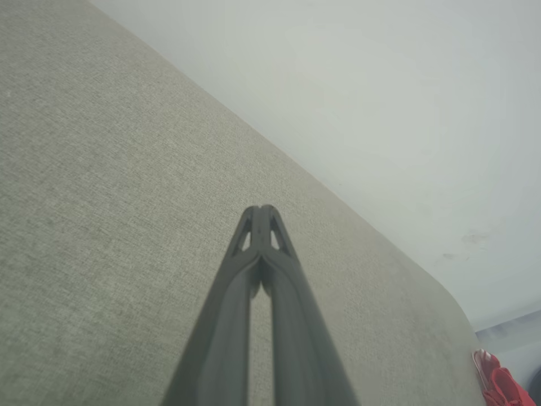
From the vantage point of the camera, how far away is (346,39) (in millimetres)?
508

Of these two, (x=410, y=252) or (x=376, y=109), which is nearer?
(x=376, y=109)

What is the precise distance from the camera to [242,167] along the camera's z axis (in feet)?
1.097

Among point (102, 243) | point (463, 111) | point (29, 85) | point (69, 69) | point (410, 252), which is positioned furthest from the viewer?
point (410, 252)

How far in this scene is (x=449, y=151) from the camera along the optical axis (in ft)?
2.076

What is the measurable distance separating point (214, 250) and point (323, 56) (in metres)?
0.466

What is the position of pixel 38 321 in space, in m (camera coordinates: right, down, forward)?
(-0.116, 0.059, 0.135)

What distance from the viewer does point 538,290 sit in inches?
35.47

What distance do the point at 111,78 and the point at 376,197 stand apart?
0.639 meters

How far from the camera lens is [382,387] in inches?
10.78

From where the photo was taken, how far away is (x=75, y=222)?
0.171 meters

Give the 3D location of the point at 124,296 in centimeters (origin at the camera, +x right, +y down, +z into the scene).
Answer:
(-8.8, 5.6, 16.8)

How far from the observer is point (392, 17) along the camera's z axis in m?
0.481

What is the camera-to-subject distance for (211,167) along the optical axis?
0.962 ft

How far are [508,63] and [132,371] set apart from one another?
0.739 metres

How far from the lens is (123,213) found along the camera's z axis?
0.195 meters

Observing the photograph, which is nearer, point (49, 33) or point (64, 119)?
point (64, 119)

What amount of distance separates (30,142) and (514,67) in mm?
753

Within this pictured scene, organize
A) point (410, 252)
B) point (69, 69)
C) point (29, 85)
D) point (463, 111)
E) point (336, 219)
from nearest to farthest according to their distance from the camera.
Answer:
point (29, 85), point (69, 69), point (336, 219), point (463, 111), point (410, 252)

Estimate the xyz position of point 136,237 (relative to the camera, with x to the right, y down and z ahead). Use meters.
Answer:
(-0.093, 0.024, 0.192)

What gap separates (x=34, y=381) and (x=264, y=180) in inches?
10.74

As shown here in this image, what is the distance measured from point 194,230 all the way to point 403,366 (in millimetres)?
283

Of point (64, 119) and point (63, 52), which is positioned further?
point (63, 52)
